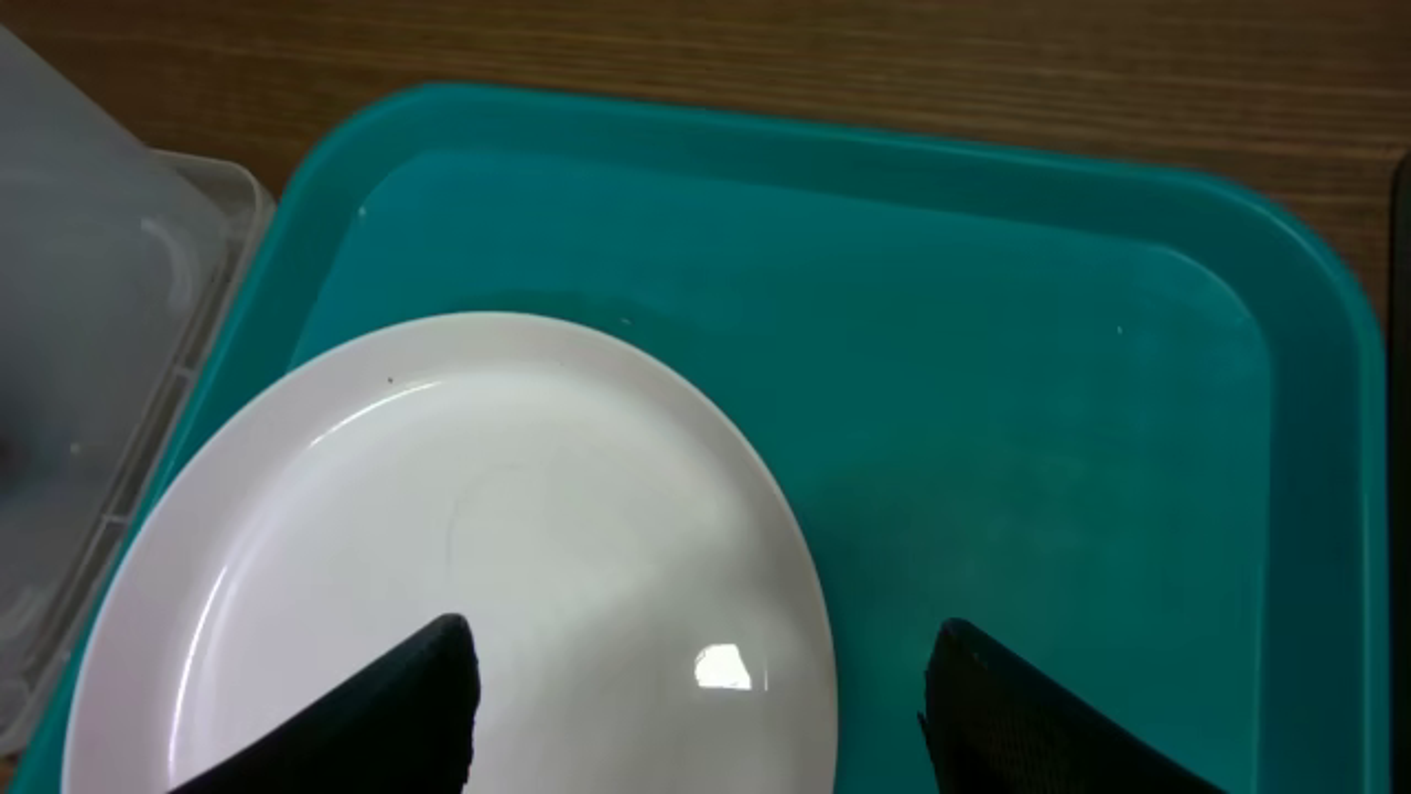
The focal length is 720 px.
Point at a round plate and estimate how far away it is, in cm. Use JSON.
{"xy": [481, 470], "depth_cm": 19.6}
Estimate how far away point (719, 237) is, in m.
0.22
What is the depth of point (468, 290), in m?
0.22
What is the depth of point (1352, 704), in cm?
15.0
